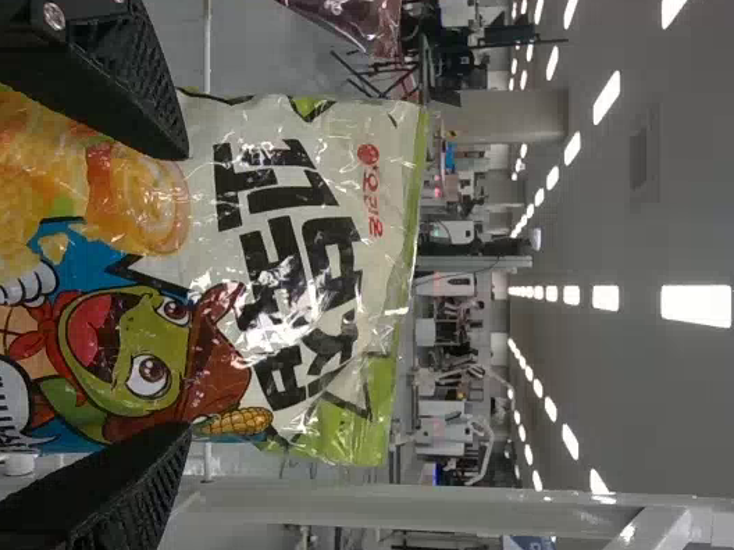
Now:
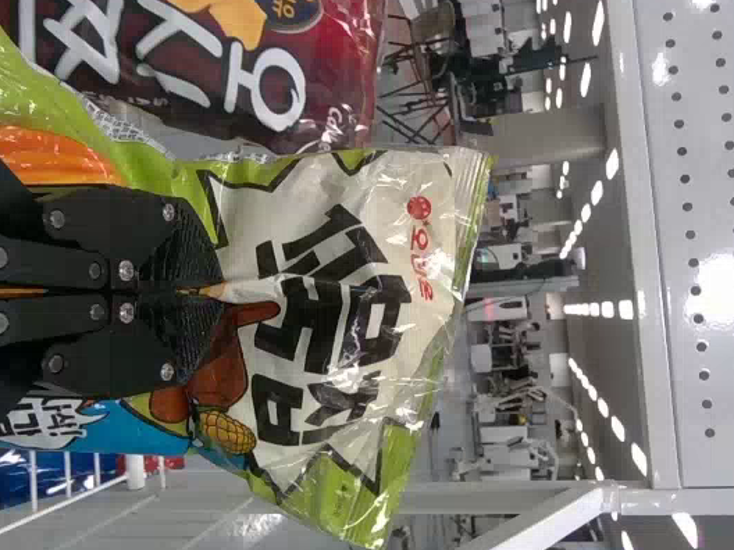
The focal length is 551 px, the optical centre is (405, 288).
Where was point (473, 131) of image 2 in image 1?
[440, 99]
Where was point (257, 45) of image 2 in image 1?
out of view
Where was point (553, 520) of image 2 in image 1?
out of view
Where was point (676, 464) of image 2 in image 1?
out of view
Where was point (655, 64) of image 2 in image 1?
out of view
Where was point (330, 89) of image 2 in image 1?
out of view
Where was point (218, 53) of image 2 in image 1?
out of view
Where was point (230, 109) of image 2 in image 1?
out of view
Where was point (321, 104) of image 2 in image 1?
out of view
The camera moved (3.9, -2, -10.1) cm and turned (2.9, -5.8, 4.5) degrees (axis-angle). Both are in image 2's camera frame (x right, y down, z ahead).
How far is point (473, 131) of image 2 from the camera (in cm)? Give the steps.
Match in image 1: (440, 99)
Lens distortion: small
With the camera's turn undone = (440, 99) rotated by (-2.9, 5.8, -4.5) degrees = (482, 124)
Shift in x = 482 − 473 = 9 px, too small to triangulate
Depth by eye ≈ 487.9 cm
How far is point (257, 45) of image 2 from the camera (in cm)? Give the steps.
Match in image 1: out of view, so can't triangulate
Depth by eye ≈ 31.7 cm
